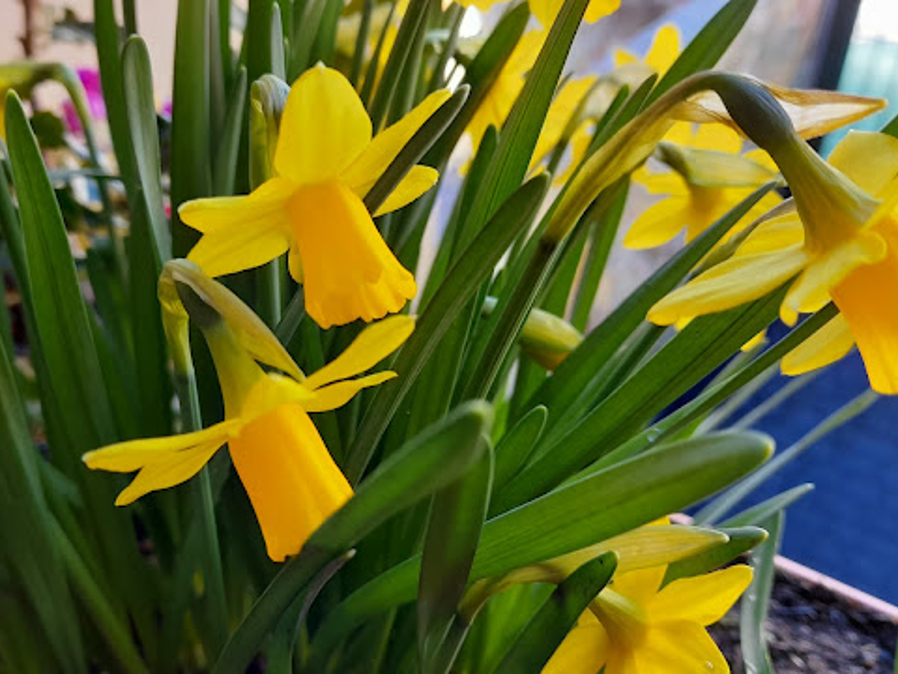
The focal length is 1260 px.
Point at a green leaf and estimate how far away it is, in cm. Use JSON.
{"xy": [575, 519], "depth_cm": 20.4}
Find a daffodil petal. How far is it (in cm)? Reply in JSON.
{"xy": [728, 285], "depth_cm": 19.4}
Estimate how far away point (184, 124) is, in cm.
30.1
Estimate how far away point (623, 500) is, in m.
0.192
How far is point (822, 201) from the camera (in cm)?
20.1
